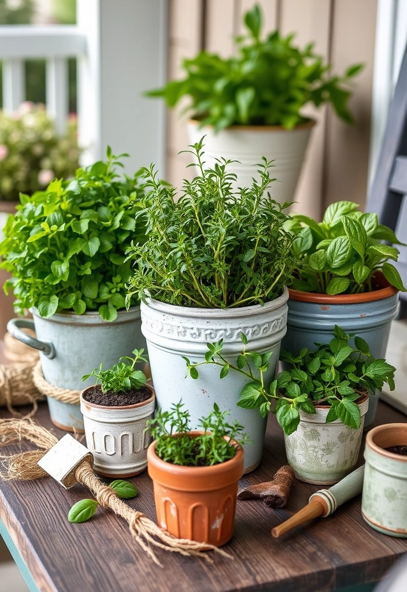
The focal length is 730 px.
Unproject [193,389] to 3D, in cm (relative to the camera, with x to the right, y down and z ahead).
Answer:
(-1, 13, 98)

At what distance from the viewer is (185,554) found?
2.81ft

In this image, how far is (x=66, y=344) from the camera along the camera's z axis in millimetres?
1156

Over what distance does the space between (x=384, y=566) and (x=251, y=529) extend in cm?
16

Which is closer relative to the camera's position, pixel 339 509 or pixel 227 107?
pixel 339 509

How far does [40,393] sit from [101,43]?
5.96ft

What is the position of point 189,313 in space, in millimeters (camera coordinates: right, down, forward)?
(-18, 22, 938)

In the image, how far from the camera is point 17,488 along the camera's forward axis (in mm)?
1015

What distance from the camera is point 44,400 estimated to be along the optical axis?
1303mm

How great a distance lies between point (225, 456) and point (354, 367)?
25 centimetres

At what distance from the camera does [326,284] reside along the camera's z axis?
3.64ft

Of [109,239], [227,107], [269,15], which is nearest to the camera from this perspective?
[109,239]

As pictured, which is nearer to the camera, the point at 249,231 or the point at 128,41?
the point at 249,231

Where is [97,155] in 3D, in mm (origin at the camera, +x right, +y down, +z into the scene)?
(-410, -547, 2852)

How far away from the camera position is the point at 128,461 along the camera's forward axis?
1040 millimetres

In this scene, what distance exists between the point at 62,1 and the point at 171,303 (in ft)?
16.1

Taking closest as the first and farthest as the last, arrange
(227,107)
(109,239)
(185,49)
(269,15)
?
(109,239) < (227,107) < (269,15) < (185,49)

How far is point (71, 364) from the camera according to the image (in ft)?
3.82

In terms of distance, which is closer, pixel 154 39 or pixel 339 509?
pixel 339 509

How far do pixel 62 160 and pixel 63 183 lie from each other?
5.50ft

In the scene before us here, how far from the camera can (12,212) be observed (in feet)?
8.05

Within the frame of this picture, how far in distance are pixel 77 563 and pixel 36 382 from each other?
0.43 m

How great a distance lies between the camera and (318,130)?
203 cm
